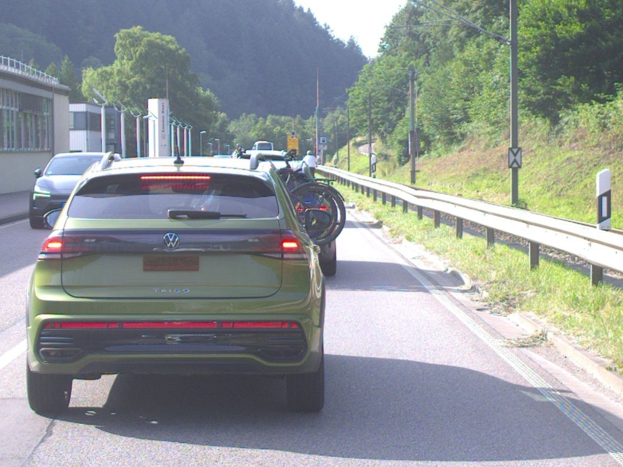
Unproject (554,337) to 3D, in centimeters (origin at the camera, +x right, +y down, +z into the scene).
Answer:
(200, 85, 1485)

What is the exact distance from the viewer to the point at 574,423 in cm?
1038

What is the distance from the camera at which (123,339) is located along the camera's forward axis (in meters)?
9.34

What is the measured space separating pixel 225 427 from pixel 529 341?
18.1 ft

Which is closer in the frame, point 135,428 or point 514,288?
point 135,428

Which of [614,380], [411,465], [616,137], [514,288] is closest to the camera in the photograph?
[411,465]

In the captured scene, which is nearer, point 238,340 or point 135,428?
point 238,340

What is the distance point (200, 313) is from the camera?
31.1 feet

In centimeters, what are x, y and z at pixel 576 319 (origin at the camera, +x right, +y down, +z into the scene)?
(225, 72, 1527)

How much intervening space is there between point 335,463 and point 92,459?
1.23 m

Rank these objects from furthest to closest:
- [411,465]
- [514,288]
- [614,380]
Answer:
[514,288] → [614,380] → [411,465]

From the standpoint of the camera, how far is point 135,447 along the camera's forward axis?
935 cm

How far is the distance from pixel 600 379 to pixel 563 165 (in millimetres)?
67440

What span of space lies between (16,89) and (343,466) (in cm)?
5304

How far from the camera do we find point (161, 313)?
951 cm

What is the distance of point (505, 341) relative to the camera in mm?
14737

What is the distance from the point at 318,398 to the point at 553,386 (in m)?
2.76

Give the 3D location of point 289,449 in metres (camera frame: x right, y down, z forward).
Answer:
(-0.12, 1.11, 9.33)

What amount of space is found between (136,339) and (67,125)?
65.3m

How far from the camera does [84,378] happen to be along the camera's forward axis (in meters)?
9.32

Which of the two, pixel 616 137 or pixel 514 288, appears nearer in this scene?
pixel 514 288

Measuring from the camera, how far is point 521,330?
1594 centimetres

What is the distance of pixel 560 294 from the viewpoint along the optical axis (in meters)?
17.2
